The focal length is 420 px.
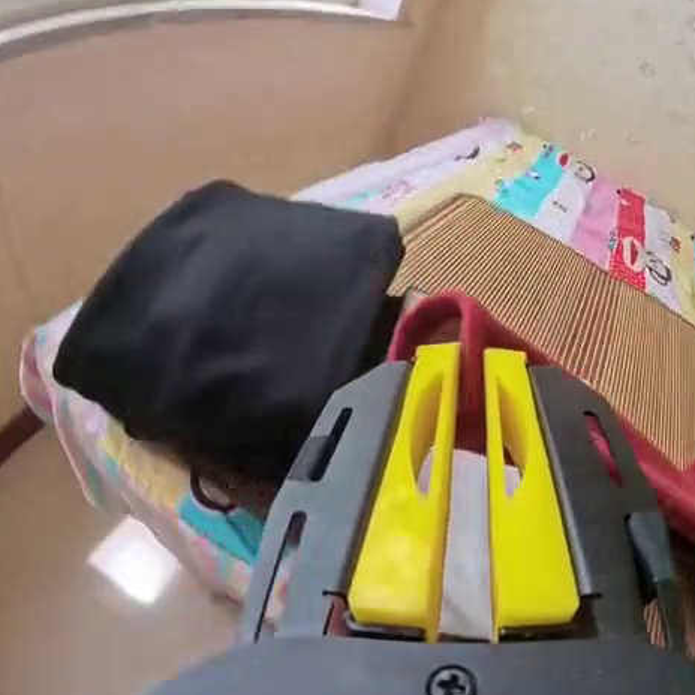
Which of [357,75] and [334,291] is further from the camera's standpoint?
[357,75]

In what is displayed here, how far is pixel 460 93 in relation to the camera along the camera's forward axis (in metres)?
1.689

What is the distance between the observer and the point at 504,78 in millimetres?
1535

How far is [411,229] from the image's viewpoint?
2.885ft

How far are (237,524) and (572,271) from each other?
901 millimetres

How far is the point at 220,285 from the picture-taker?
38.6 centimetres

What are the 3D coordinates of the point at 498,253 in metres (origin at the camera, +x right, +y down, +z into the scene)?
(0.329, -0.214, 0.890)

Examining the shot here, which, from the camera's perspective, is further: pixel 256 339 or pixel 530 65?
pixel 530 65

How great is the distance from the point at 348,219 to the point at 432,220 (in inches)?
19.90

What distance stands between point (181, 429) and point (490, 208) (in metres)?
0.939

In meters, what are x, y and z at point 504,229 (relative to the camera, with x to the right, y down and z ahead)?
(0.375, -0.297, 0.972)

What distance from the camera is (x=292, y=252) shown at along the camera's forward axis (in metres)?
0.421

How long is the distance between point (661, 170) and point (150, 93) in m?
1.788

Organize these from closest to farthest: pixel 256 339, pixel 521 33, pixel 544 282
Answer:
pixel 256 339 < pixel 544 282 < pixel 521 33

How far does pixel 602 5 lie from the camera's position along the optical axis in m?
1.118

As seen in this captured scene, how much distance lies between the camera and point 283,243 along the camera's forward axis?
0.427 meters

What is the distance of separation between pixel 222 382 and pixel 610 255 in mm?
1097

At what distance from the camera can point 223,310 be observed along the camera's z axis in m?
0.376

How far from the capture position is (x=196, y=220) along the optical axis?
1.478 ft

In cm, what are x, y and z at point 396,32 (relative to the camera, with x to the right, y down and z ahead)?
(10.6, -120.6, 137.3)

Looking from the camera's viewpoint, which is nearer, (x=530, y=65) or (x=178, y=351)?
(x=178, y=351)

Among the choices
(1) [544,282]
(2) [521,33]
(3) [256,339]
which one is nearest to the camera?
(3) [256,339]

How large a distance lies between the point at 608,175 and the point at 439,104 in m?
0.853
